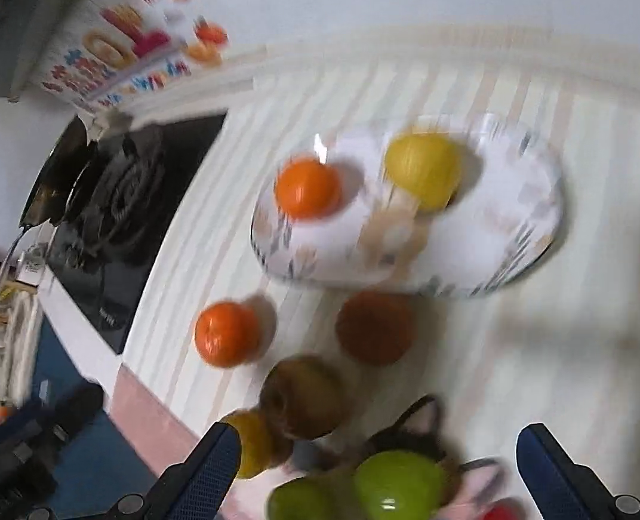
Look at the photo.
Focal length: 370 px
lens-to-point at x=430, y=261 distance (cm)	27
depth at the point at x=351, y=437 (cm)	26
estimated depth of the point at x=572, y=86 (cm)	27
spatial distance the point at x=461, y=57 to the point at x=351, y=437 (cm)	38
